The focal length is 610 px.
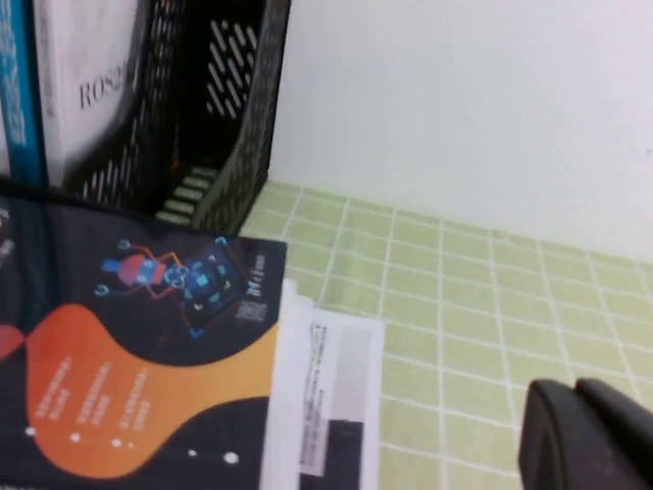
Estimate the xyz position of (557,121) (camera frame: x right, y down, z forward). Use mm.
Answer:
(213, -117, 554)

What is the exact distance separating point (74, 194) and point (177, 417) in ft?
0.603

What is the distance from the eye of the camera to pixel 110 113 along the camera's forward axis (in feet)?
1.554

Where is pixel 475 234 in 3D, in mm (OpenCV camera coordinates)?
(154, -18, 606)

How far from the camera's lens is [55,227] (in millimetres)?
340

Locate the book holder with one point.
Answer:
(236,113)

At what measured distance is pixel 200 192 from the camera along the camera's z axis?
1.949 feet

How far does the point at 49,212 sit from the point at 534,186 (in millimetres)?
434

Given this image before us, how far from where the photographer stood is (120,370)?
0.264m

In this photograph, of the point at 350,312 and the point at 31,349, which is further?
the point at 350,312

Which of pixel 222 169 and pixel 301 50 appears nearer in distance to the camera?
pixel 222 169

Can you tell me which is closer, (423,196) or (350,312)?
(350,312)

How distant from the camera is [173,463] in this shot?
0.758ft

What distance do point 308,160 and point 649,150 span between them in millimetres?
311

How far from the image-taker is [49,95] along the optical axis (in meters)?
0.406

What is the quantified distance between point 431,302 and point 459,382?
8.8 centimetres

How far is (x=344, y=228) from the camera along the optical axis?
0.578 m

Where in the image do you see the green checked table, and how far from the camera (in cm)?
(480,307), 50.9 cm

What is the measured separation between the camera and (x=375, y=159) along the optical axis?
60.4 centimetres
